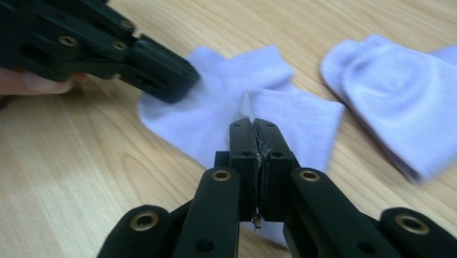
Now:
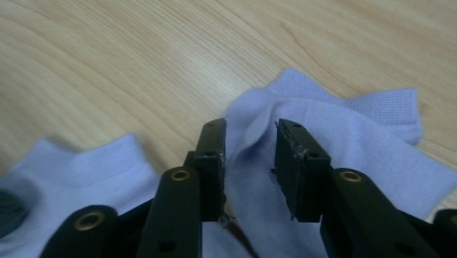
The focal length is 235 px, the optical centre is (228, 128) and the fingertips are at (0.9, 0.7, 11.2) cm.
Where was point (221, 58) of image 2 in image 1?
[319, 24]
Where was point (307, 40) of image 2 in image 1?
[383, 22]
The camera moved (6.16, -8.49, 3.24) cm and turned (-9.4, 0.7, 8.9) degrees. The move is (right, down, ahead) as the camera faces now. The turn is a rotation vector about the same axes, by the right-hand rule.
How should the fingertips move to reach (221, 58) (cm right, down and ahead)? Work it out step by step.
Match in image 1: (319, 24)
Lens distortion: small
With the camera's turn undone = (319, 24) rotated by (9.4, -0.7, -8.9) degrees = (303, -40)
Parallax in y = -40 - 58 = -98 px
Pixels from centre = -40 - 128 = -168 px
Depth = (focal length * move down - pixels from centre * move ahead) / parallax = (235 * (-8.49) - (-168) * 3.24) / (-98) = (-1995.15 - (-544.32)) / (-98) = -1450.83 / (-98) = 14.8 cm
Right of the camera = (x - centre x) * depth / focal length = (221 - 228) * 14.8 / 235 = -0.4 cm
Down from the camera = (y - centre y) * depth / focal length = (58 - 128) * 14.8 / 235 = -4.4 cm
Offset = (right, down, depth) - fingertips = (-0.4, -4.4, 14.8) - (0.9, 0.7, 11.2) = (-1.3, -5.1, 3.6) cm
Between the fingers? no
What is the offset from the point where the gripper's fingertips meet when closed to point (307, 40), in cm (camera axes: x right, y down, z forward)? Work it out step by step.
Match in image 1: (383, 22)
Lens distortion: small
With the camera's turn undone = (383, 22) rotated by (9.4, -0.7, -8.9) degrees = (372, -53)
Parallax in y = -53 - 40 = -93 px
Pixels from centre = -53 - 128 = -181 px
Depth = (focal length * move down - pixels from centre * move ahead) / parallax = (235 * (-8.49) - (-181) * 3.24) / (-93) = (-1995.15 - (-586.44)) / (-93) = -1408.71 / (-93) = 15.1 cm
Right of the camera = (x - centre x) * depth / focal length = (307 - 228) * 15.1 / 235 = 5.1 cm
Down from the camera = (y - centre y) * depth / focal length = (40 - 128) * 15.1 / 235 = -5.7 cm
Offset = (right, down, depth) - fingertips = (5.1, -5.7, 15.1) - (0.9, 0.7, 11.2) = (4.2, -6.4, 3.9) cm
Between the fingers? no
